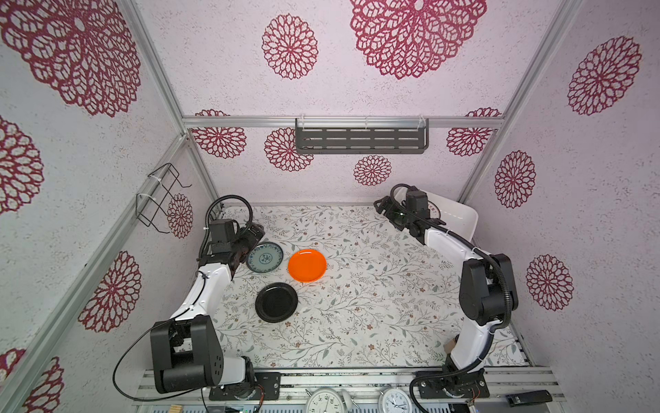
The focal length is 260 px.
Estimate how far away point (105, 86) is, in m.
0.643
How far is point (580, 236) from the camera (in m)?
0.696
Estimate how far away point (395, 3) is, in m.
0.710
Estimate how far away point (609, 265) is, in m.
0.625
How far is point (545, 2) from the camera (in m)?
0.718
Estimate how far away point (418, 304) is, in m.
0.920
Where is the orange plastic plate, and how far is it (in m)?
(306, 265), 1.029 m
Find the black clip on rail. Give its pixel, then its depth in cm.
(535, 397), 70.5 cm
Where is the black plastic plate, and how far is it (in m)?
(276, 302), 0.906 m
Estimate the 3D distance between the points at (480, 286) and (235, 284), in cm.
80.8
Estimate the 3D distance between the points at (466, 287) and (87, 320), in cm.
86.1
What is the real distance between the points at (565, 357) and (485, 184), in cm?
67.9
